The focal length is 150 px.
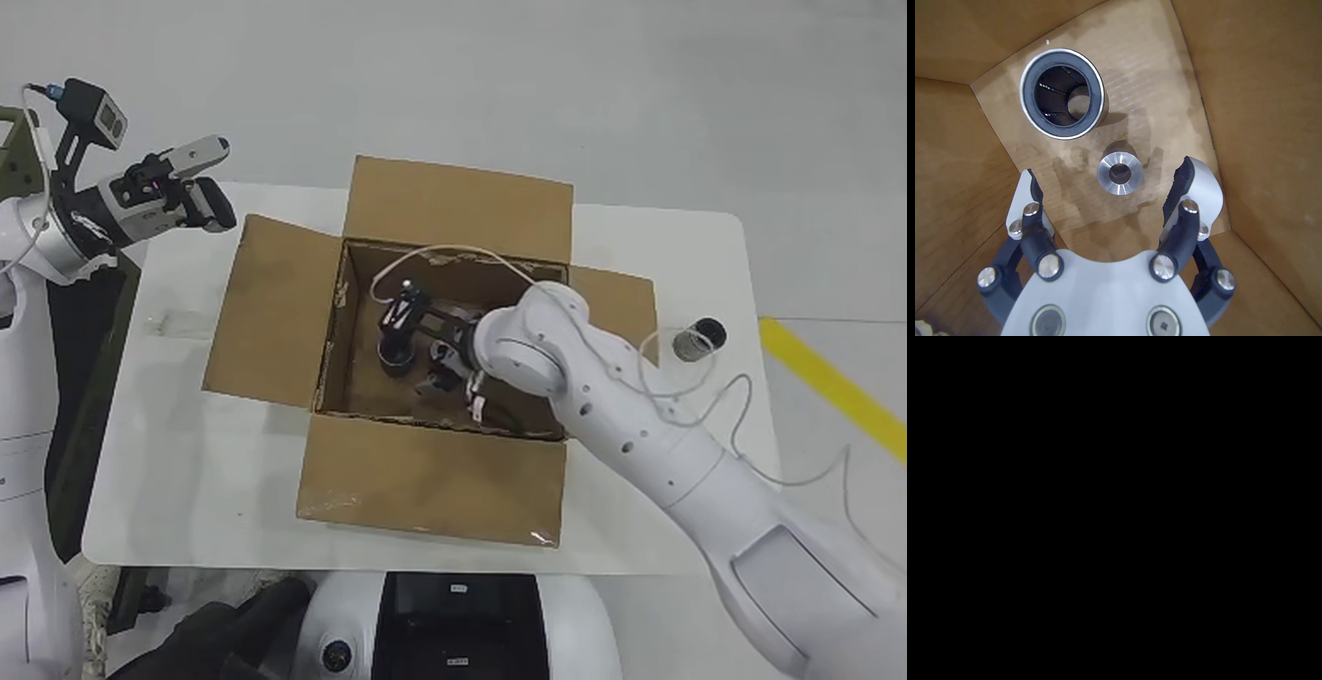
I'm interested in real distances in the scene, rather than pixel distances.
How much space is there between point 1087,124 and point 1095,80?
25mm

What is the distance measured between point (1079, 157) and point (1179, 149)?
110mm

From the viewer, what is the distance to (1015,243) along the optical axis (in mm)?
77

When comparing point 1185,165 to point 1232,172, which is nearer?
point 1185,165

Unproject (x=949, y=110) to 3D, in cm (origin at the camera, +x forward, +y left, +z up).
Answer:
(12.2, 14.3, 4.5)

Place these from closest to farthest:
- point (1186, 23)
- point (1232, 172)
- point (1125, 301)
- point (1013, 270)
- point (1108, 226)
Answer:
point (1125, 301), point (1013, 270), point (1186, 23), point (1232, 172), point (1108, 226)

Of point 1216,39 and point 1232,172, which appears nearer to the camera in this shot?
point 1216,39

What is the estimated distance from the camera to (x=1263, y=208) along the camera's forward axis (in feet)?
0.380

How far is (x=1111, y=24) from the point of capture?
130 mm

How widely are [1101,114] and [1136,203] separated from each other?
12.4 centimetres

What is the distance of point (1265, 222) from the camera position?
11.9 centimetres

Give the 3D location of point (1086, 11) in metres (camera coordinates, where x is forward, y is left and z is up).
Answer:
(0.128, 0.024, 0.136)

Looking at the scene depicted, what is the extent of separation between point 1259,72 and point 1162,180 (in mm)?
123

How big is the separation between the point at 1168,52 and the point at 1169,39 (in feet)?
0.036

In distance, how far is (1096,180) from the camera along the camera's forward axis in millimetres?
177

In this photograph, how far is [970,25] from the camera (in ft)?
0.290

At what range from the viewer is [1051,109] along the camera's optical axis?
111 mm

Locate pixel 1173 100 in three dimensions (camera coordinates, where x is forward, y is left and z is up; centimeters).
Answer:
(14.8, -6.0, 6.1)

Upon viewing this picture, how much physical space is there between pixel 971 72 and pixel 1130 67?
15.2cm

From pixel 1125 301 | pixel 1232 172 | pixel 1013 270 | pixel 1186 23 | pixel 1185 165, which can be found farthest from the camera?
pixel 1232 172

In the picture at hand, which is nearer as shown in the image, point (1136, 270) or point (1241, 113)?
point (1136, 270)

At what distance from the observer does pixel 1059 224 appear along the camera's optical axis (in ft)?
0.646

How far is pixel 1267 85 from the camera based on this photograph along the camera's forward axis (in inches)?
2.96
